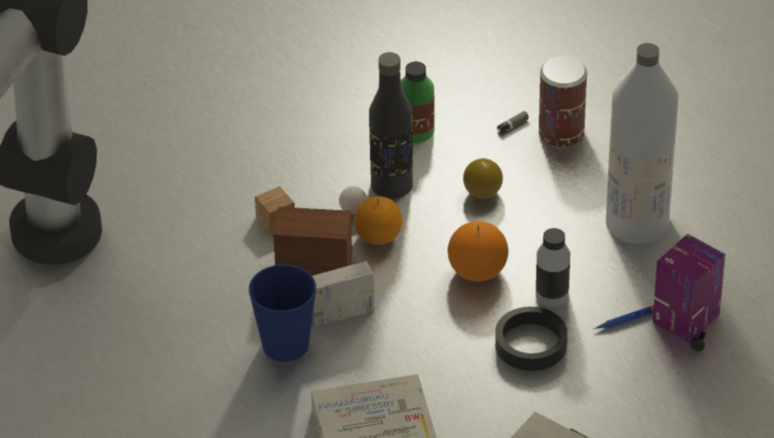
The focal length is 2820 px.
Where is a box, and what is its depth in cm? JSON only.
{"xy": [688, 287], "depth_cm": 366.2}
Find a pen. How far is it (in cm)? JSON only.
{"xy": [626, 318], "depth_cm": 375.1}
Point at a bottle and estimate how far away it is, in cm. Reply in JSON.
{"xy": [420, 99], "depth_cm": 396.6}
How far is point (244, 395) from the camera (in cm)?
367.3
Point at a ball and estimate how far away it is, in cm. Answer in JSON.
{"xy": [483, 178], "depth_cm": 389.5}
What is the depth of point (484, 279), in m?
3.792
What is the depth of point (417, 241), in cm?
387.5
